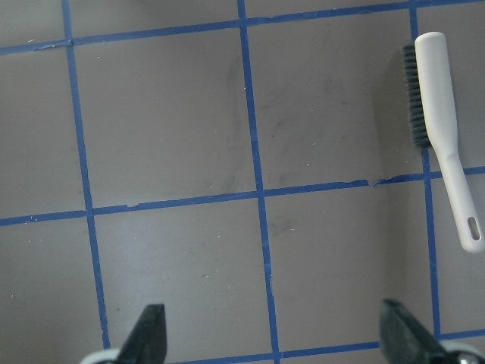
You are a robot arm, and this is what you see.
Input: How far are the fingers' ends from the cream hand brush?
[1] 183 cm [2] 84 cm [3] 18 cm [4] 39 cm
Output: 4
